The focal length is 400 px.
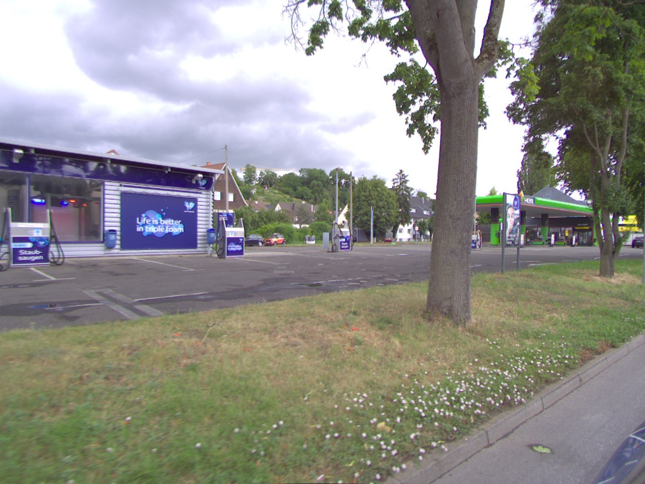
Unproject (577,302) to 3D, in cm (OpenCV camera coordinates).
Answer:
(497, 114, 782)

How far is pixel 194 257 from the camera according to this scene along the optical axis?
725 inches

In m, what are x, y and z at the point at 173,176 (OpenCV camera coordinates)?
(-6.87, -2.88, 18.35)

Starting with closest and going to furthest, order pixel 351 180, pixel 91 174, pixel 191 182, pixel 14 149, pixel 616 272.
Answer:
pixel 616 272 → pixel 14 149 → pixel 91 174 → pixel 191 182 → pixel 351 180

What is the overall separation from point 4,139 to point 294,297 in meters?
12.2

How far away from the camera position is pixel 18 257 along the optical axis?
12.5 m

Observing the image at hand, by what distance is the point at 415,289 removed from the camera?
743 centimetres

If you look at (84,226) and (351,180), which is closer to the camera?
(84,226)

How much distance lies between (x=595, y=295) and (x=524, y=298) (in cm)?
232

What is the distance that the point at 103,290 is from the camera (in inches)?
359

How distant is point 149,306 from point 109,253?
1103 centimetres

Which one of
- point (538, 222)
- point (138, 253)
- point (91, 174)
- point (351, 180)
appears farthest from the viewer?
point (538, 222)

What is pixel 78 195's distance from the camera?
56.6 ft

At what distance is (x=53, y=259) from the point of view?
15017mm

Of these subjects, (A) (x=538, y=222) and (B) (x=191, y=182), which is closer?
(B) (x=191, y=182)

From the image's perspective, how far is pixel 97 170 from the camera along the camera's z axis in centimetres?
1608

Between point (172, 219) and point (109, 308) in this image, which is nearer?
point (109, 308)

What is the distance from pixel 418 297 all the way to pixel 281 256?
45.2 ft

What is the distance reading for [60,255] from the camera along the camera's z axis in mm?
15136

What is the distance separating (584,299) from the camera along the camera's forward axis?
820 cm

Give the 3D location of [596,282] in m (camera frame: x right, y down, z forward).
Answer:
(6.71, 0.96, 9.82)

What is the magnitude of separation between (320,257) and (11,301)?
1311 centimetres

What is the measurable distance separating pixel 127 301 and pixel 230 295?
1915mm
